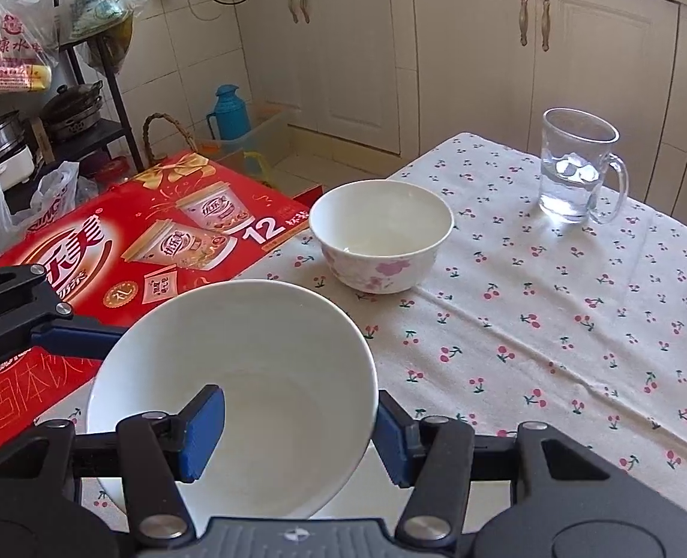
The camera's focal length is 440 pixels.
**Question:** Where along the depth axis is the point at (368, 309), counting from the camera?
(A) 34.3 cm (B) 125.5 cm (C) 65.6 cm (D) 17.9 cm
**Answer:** A

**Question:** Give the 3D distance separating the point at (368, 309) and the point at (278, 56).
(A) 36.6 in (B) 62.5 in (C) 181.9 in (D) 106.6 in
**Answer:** B

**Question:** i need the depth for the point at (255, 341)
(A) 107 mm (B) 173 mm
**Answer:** B

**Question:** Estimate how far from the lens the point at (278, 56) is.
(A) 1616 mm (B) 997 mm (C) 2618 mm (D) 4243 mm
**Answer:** A

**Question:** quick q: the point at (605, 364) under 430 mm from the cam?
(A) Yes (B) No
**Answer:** A

